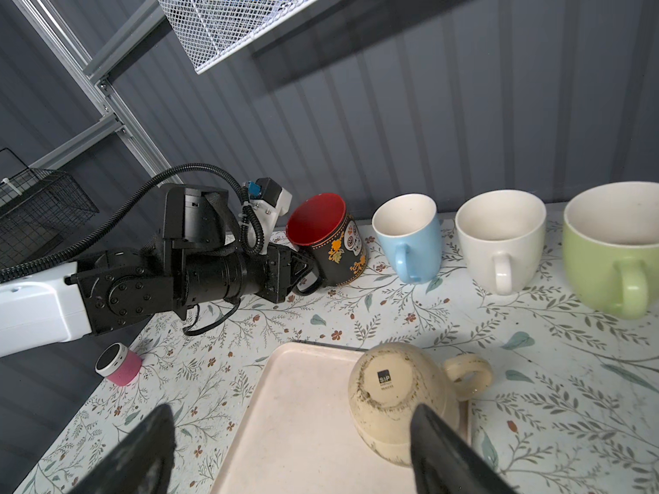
Query: If this shot were displayed mirrored, like a selfie preview, is the blue mug at (404, 222) on the left or right of the green mug at (632, 224)?
(A) right
(B) left
Result: A
Query: If a robot cleared objects in order of distance from the camera, nearest first, would the green mug at (632, 224) be cleared before the blue mug at (404, 222)?
(A) yes
(B) no
Result: A
Query: Would a student be correct in claiming the camera is closer to the blue mug at (404, 222) than to the green mug at (632, 224)?
(A) no
(B) yes
Result: A
Query: Which way, right or left, would the green mug at (632, 224) travel in the picture if someone kicked it straight at the blue mug at (404, 222)?
(A) right
(B) left
Result: B
